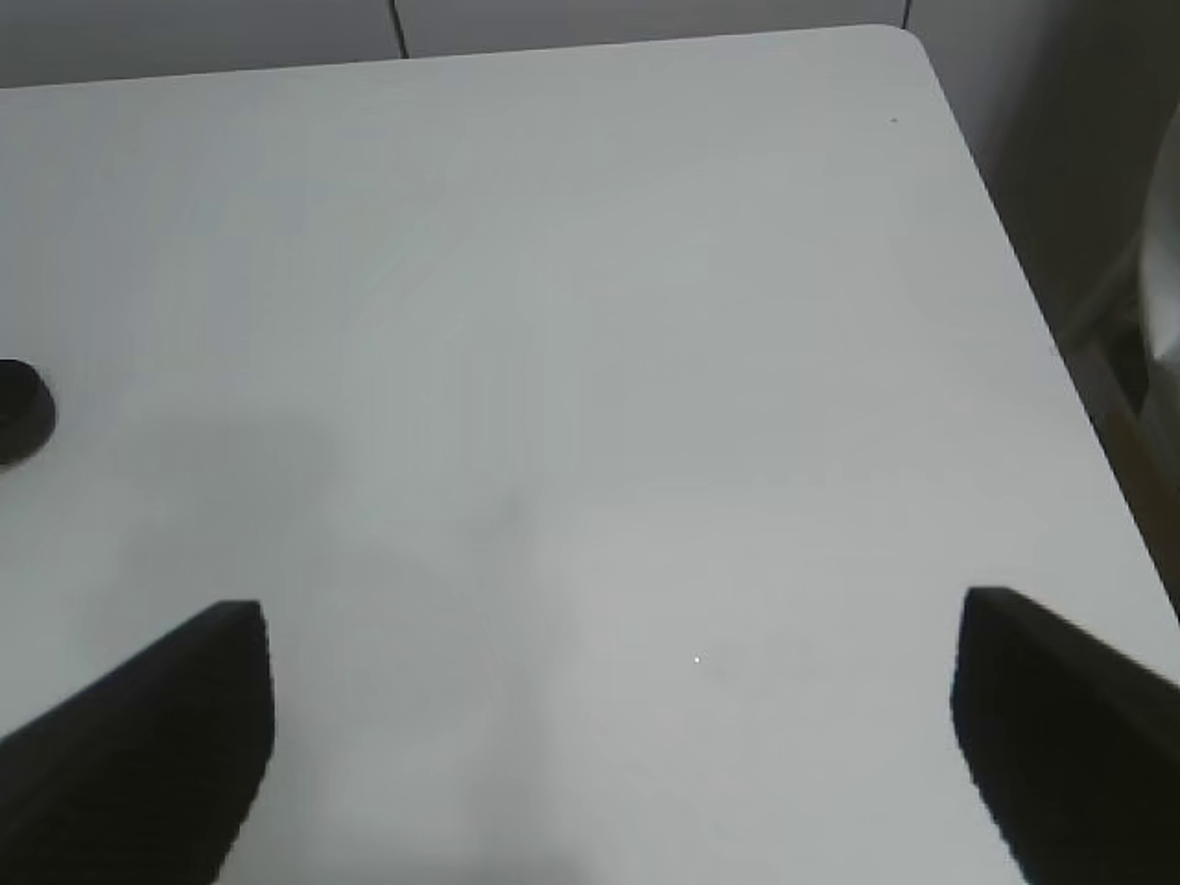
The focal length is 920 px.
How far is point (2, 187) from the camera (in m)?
0.570
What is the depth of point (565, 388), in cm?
47.5
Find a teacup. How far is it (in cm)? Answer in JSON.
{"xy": [21, 412], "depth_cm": 45.3}
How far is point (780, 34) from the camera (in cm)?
64.2
